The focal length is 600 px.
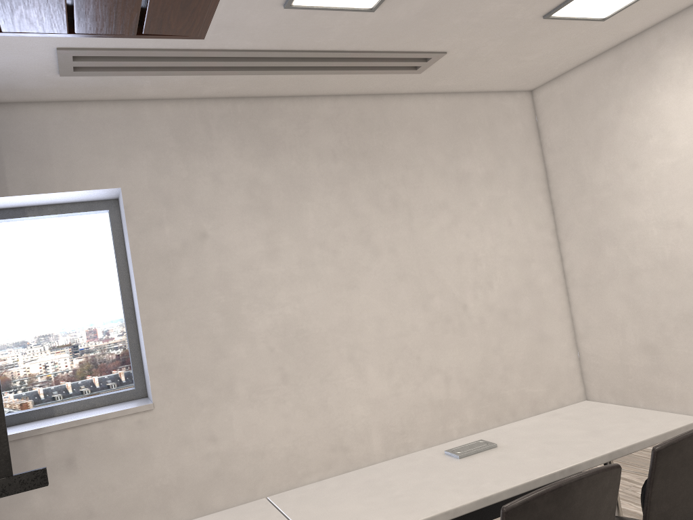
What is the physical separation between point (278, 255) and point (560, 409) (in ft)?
7.61

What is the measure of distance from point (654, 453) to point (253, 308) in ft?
9.88

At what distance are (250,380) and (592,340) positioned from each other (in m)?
2.95

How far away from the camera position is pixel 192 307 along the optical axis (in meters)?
4.05

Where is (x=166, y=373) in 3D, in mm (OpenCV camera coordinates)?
(-1183, 742, 3936)

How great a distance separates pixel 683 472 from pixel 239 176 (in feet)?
10.9

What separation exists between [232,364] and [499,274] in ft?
7.75

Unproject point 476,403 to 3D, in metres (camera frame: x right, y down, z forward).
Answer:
(1.05, 1.15, 4.85)

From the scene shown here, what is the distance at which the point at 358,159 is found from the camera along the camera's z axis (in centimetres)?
465

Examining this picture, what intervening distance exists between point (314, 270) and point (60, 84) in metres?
2.03

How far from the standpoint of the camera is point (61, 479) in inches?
143

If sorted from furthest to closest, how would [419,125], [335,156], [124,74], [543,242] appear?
[543,242] → [419,125] → [335,156] → [124,74]

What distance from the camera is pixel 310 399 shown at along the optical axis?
4305 millimetres

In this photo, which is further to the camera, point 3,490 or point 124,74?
point 124,74

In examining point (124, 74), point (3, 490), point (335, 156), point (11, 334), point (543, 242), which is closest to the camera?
point (3, 490)

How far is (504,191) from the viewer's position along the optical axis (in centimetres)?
518

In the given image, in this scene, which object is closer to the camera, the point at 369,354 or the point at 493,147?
the point at 369,354

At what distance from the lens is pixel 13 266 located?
13.2 ft

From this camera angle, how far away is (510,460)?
6.80 ft

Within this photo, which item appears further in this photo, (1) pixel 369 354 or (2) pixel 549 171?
(2) pixel 549 171

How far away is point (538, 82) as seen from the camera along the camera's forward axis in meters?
5.17

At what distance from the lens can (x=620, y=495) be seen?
3503 mm

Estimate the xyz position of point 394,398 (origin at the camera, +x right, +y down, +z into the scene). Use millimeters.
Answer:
(363, 1051, 4566)
